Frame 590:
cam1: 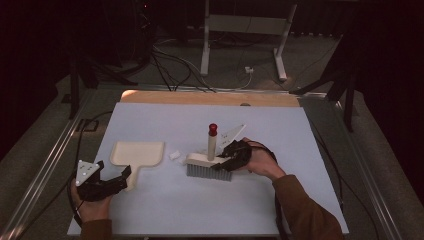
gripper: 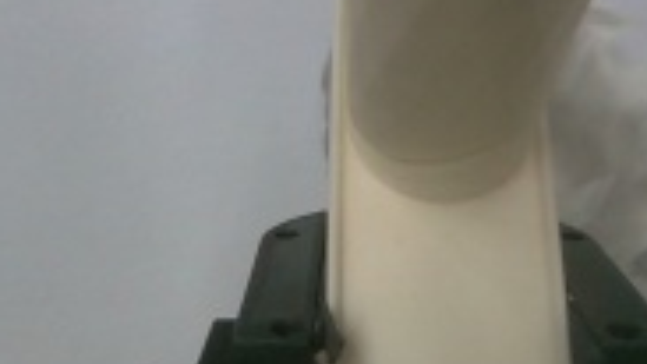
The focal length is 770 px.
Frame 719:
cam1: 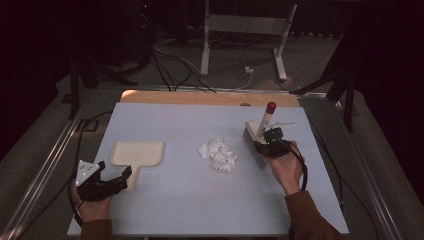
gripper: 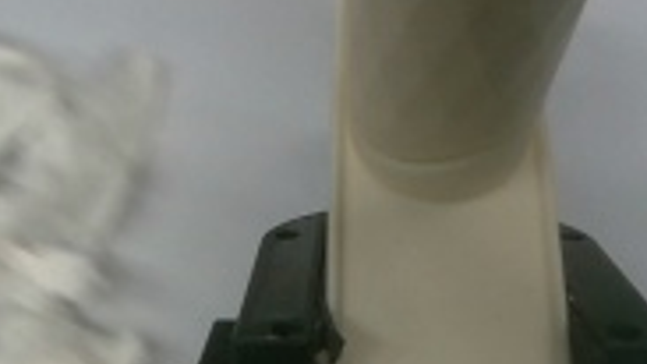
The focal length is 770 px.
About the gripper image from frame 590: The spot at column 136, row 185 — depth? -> 19.5 cm
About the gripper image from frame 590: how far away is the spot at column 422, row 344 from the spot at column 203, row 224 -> 11.0 cm
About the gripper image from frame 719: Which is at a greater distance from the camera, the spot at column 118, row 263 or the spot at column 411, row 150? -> the spot at column 118, row 263
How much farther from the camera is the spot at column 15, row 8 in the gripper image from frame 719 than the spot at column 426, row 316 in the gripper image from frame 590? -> 15.8 cm
